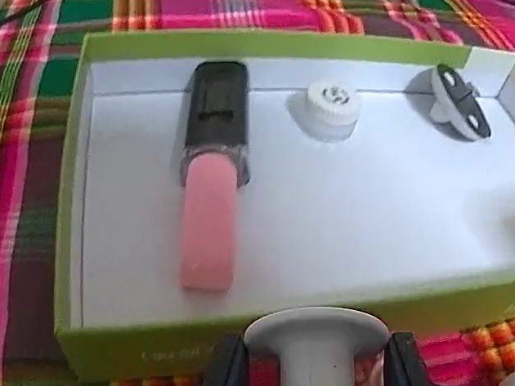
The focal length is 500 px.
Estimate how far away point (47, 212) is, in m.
0.176
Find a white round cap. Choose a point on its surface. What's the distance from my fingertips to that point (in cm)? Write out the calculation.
Where the fingertips would meet: pixel (314, 350), depth ≈ 13.1 cm
White round cap: pixel (331, 104), depth ≈ 22.1 cm
Forward = object depth - fingertip depth = 22.1 - 13.1 = 9.0 cm
Right of the fingertips ≈ 0.8 cm
Down from the fingertips ≈ -8.6 cm
Straight-line distance = √(forward² + right² + down²) = √(9.0² + 0.8² + (-8.6)²) = 12.5 cm
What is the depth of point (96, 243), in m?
0.172
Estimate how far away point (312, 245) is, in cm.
19.4
